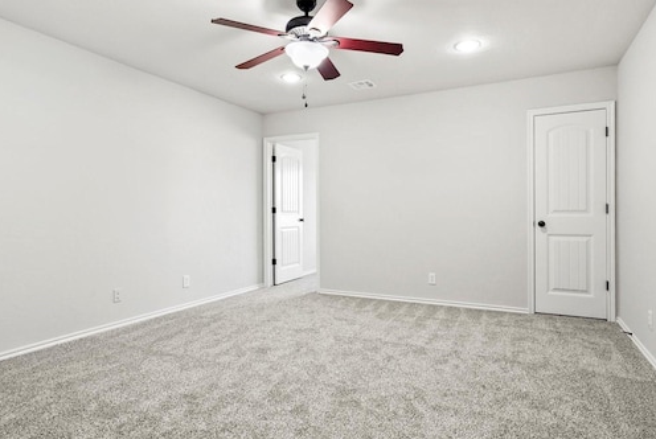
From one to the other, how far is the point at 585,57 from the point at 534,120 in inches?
27.5

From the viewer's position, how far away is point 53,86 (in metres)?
3.07

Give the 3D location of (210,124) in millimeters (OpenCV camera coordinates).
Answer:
(-1397, -1130, 4616)

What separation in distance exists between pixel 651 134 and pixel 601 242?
1423mm

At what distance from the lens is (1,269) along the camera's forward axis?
276cm

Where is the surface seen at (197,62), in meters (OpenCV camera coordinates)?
(-1.20, -1.44, 3.56)

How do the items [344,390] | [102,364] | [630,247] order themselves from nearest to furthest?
[344,390] < [102,364] < [630,247]

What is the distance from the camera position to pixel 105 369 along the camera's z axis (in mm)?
2573

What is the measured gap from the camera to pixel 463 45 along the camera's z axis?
3.18 m

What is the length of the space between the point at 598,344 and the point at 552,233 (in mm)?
1242

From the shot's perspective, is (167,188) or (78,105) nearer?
(78,105)

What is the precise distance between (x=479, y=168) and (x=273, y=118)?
286cm

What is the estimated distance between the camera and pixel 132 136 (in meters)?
3.71

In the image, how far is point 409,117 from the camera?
4.52m

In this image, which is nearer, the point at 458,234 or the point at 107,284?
the point at 107,284

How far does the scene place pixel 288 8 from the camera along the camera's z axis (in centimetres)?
260

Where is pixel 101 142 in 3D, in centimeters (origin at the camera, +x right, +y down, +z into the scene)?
(-201, -68, 343)

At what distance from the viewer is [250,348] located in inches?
116

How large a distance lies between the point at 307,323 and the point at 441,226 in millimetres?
1873

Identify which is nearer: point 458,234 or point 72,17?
point 72,17

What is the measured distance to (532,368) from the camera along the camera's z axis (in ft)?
8.35

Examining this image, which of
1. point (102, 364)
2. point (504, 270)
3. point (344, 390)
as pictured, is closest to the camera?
point (344, 390)

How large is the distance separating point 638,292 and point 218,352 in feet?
10.6
